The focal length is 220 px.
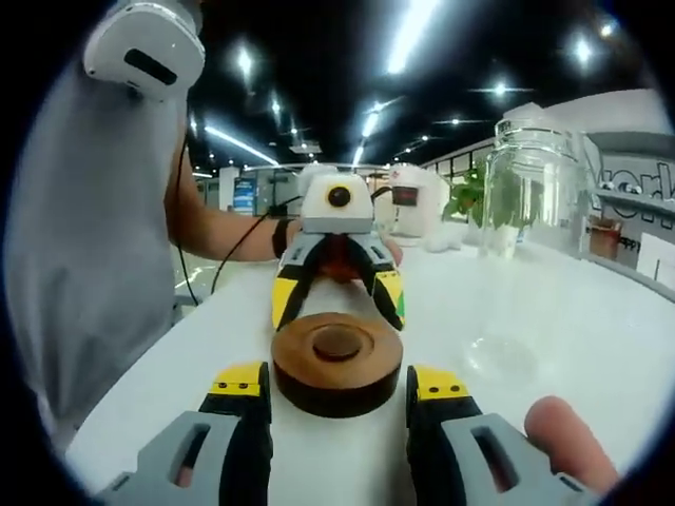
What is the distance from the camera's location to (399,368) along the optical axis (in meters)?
0.108

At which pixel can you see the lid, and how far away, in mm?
[338,362], 109 mm

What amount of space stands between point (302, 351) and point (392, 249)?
17.9cm

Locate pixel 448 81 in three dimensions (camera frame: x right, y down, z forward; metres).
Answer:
(1.431, -2.502, 2.125)

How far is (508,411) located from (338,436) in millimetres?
100

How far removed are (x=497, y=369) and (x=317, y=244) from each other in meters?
0.200

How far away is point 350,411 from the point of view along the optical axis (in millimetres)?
94

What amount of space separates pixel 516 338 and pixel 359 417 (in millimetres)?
164

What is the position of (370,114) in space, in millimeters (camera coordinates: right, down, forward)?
(450, -2711, 3496)

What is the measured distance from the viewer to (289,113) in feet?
11.146

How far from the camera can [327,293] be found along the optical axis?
25.7cm

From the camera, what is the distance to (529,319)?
0.185 metres

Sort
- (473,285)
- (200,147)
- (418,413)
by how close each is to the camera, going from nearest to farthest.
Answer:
(418,413) < (473,285) < (200,147)

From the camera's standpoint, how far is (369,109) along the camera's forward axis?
3.305 m

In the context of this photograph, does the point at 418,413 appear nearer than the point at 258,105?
Yes

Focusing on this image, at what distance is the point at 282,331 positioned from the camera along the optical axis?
131mm

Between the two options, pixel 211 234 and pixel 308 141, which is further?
pixel 308 141

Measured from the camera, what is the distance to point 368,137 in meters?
4.572
